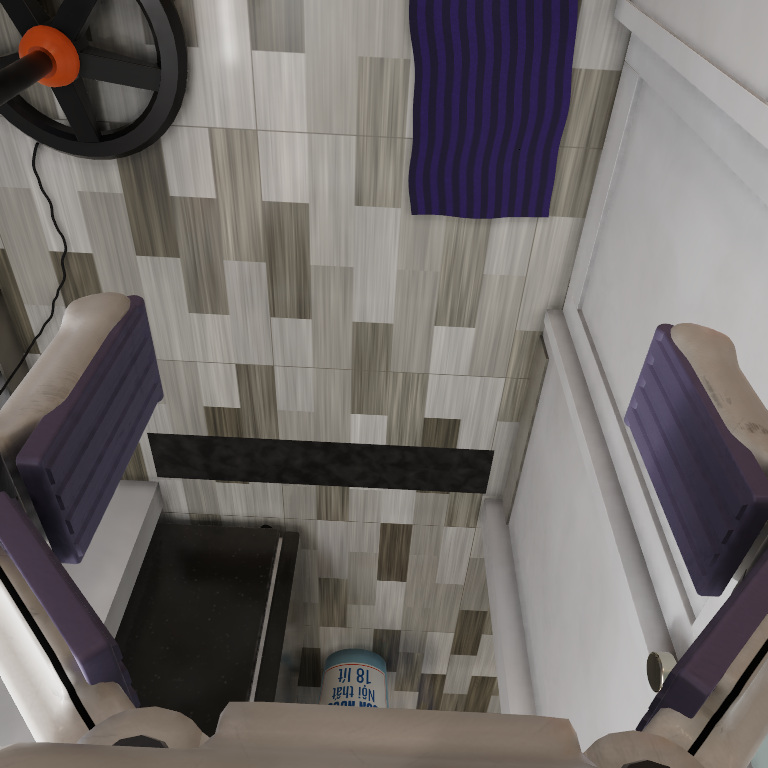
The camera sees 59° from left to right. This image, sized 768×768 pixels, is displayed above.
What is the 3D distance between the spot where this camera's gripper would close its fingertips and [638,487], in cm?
105.7

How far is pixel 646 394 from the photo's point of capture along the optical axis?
13.2 cm

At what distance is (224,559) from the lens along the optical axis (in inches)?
79.00

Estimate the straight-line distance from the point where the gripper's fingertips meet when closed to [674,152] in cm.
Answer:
107.3

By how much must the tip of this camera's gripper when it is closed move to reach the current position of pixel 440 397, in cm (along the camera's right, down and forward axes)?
(14.7, 4.1, 166.9)

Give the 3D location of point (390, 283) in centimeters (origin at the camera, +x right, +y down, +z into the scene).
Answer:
(1.5, -23.5, 159.2)

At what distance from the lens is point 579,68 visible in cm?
128.9

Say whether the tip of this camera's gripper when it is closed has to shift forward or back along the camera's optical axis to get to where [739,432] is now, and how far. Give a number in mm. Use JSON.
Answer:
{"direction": "back", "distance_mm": 32}

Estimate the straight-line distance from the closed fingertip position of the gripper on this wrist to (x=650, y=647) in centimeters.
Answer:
96.4

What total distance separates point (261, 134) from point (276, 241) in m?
0.239

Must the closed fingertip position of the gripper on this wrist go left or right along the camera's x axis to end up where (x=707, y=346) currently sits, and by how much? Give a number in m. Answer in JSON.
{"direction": "right", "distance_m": 0.055}

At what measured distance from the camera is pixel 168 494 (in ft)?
6.805

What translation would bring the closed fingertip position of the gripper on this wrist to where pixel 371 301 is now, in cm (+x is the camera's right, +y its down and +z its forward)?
(-3.3, -19.2, 148.8)

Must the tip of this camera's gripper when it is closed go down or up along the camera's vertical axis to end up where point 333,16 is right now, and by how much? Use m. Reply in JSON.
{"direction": "up", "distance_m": 0.667}

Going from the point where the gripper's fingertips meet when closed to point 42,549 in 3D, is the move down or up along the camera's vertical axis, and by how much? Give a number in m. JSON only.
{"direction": "down", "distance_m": 0.025}

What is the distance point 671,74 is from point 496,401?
3.063 feet

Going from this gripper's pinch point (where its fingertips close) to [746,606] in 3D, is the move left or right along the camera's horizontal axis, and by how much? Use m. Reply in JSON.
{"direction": "right", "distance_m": 0.040}

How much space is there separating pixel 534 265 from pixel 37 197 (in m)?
1.108

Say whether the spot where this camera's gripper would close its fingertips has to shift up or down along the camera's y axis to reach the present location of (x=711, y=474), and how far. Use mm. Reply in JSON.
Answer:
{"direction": "down", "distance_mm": 19}

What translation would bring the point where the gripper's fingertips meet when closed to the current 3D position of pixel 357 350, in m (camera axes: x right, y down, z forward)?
(-0.070, -0.079, 1.580)
